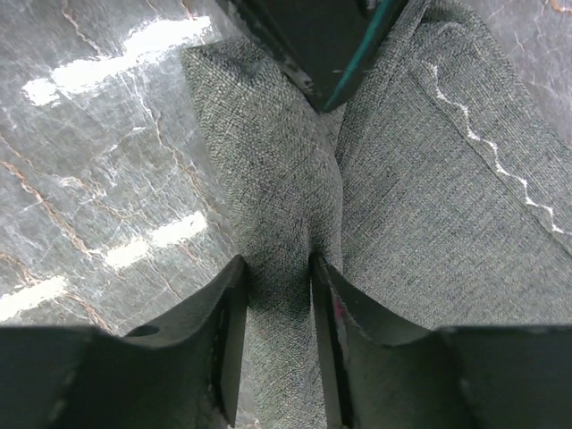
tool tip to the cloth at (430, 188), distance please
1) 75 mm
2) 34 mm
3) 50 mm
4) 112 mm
1
